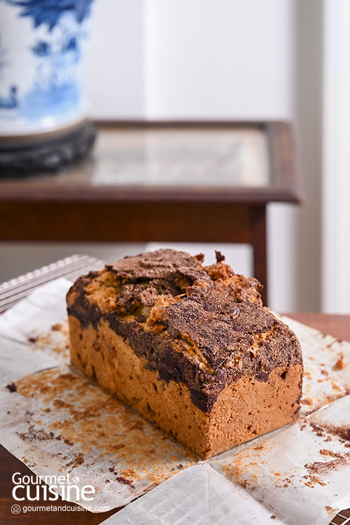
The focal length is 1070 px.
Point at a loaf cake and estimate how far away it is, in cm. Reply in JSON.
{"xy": [187, 348], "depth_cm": 83.2}
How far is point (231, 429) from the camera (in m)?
0.844
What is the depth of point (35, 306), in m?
1.081
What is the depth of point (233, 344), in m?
0.834
